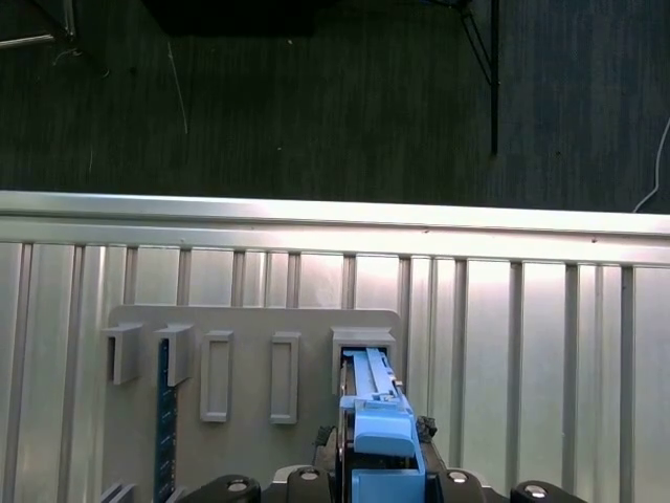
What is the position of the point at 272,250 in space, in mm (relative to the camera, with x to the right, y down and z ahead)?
(-45, -4, 296)

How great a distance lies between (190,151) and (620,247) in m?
1.023

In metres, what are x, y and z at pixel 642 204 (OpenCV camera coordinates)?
(0.801, -0.134, 1.069)

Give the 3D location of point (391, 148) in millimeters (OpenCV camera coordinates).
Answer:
(146, -283, 1086)

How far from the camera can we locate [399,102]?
1098mm

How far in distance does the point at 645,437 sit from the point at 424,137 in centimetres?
91.6

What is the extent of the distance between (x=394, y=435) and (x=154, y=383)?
21.4 cm

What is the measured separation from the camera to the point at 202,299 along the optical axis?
293 mm

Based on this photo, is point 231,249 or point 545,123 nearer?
point 231,249

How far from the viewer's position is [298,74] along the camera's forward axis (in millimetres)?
1104

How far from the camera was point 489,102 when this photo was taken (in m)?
1.096

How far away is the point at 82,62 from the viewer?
1.099 meters

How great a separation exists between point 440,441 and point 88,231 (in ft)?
0.958

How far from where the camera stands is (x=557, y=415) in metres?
0.287

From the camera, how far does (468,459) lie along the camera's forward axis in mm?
287

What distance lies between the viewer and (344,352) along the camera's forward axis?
249mm

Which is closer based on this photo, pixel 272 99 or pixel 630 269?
pixel 630 269

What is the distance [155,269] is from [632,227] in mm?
342

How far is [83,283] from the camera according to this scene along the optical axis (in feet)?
0.967

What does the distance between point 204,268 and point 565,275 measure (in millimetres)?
258
